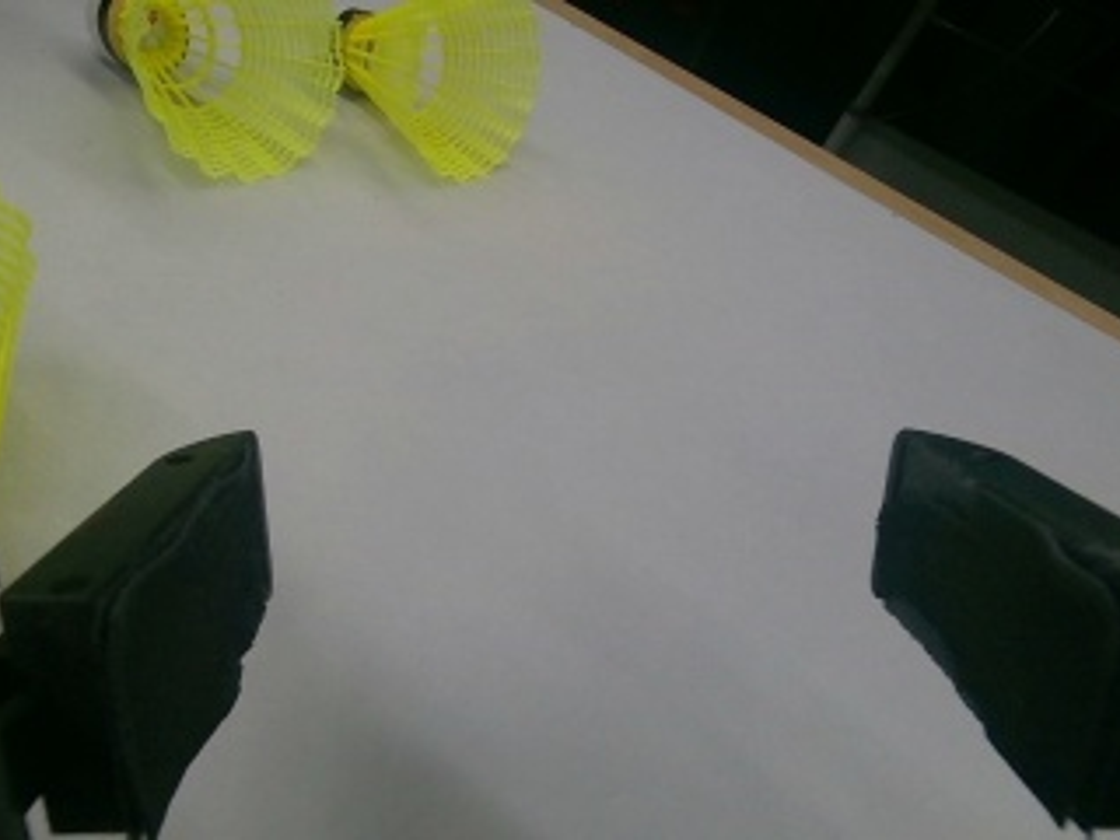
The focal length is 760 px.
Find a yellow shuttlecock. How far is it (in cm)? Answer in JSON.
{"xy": [418, 61], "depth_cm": 25.8}
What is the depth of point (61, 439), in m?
0.149
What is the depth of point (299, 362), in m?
0.182
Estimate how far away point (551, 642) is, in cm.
15.0
